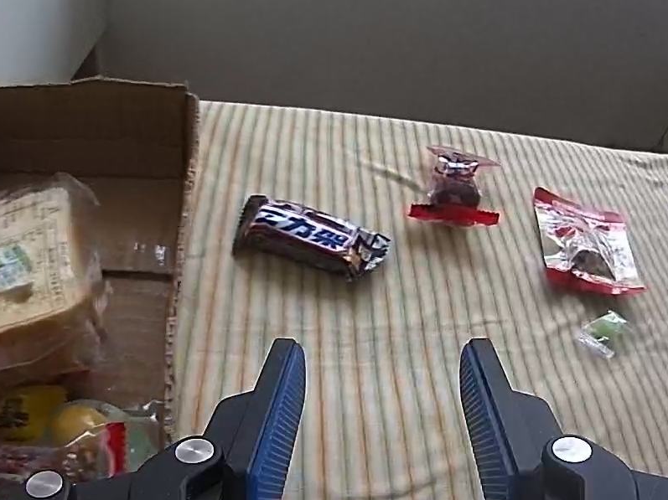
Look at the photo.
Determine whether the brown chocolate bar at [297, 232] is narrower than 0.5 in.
no
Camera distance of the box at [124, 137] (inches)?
11.1 in
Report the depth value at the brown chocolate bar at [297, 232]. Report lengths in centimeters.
27.4 cm
